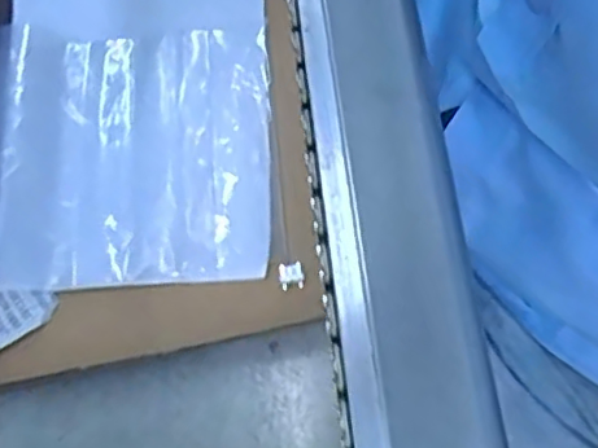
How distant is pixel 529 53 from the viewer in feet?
0.994

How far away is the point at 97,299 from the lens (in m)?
0.381

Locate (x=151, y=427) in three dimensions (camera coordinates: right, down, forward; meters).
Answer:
(-0.069, 0.095, 0.366)

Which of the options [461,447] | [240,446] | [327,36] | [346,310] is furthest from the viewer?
[240,446]

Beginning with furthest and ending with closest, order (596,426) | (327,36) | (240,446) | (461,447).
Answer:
(596,426) > (240,446) > (327,36) > (461,447)

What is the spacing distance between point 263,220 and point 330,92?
0.110 metres

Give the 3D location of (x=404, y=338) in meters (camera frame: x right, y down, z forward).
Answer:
(0.035, 0.038, 0.256)

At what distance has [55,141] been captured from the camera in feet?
1.368

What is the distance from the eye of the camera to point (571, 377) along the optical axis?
425 millimetres

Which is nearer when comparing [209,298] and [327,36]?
[327,36]

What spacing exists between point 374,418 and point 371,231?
6.4 cm

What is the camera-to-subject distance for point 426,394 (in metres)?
0.248

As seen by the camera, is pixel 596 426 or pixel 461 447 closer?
pixel 461 447

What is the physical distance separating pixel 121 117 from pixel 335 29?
0.553 feet

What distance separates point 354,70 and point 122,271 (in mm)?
163

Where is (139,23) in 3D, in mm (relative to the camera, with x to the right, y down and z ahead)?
(-93, -117, 449)

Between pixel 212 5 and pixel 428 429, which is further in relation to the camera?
pixel 212 5

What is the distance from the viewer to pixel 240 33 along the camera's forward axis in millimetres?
441

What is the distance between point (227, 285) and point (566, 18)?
0.200m

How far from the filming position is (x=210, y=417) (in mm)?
366

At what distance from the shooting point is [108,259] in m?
0.388

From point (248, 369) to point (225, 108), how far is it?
0.467 feet

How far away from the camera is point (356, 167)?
0.917 feet
